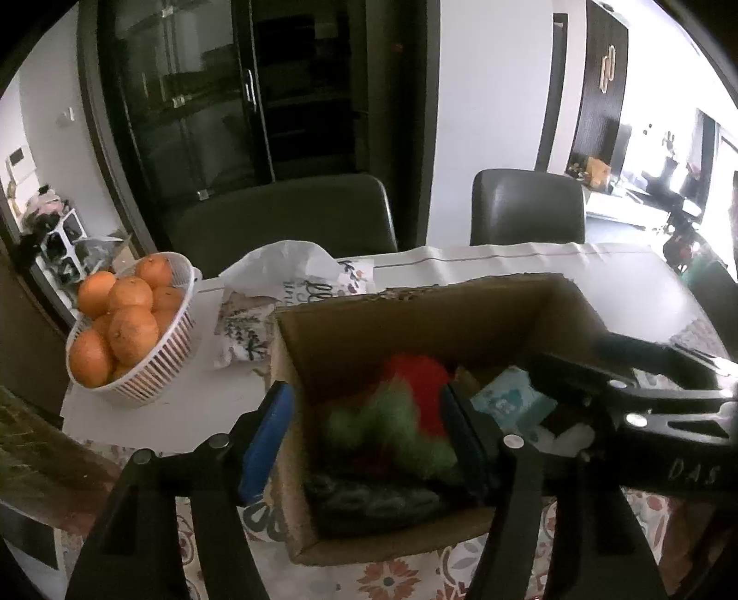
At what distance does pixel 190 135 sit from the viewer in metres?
0.907

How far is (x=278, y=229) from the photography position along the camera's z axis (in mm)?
426

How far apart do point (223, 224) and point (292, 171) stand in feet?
3.288

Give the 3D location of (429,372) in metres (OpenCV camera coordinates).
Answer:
(0.045, 0.041, 0.195)

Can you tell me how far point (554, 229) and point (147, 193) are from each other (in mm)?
1693

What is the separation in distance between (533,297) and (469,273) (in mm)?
226

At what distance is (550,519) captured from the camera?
7.25 inches

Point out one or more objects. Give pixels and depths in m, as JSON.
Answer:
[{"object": "teal tissue pack", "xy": [512, 401], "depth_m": 0.173}, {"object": "open cardboard box", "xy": [415, 300], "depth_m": 0.185}]

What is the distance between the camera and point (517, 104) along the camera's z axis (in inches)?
35.58

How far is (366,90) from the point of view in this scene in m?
1.017

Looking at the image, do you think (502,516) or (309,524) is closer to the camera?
(502,516)

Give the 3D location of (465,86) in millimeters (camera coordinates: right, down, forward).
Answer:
(418, -951, 849)

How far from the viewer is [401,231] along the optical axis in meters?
1.640

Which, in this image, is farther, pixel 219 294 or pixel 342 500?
pixel 219 294

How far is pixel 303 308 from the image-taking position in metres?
0.175

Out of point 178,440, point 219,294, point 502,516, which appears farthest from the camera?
point 219,294

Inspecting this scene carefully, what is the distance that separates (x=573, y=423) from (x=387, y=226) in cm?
38.7

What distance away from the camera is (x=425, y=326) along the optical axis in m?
0.207
